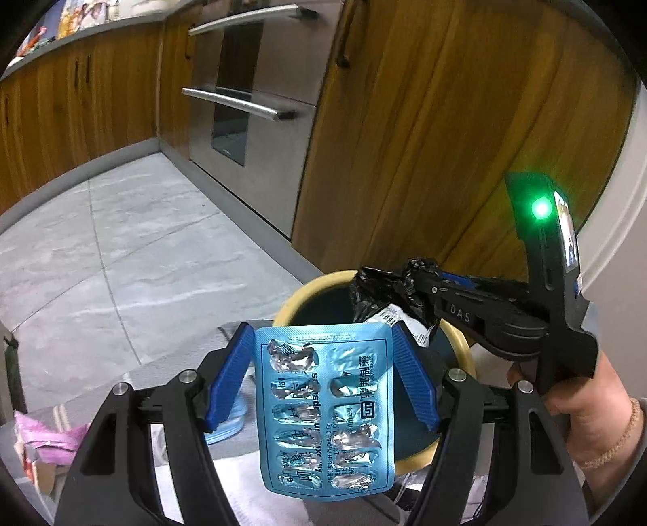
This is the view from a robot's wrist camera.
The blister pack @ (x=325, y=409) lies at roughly 9.9 centimeters from the camera.
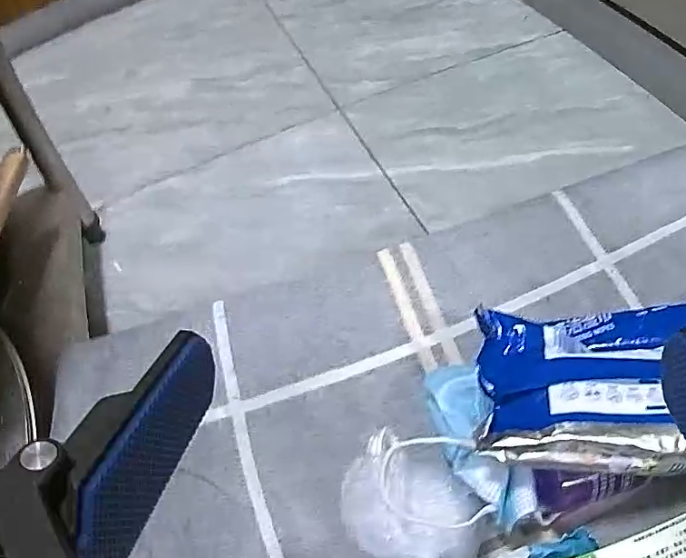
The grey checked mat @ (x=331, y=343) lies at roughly 33.9 centimeters from the camera.
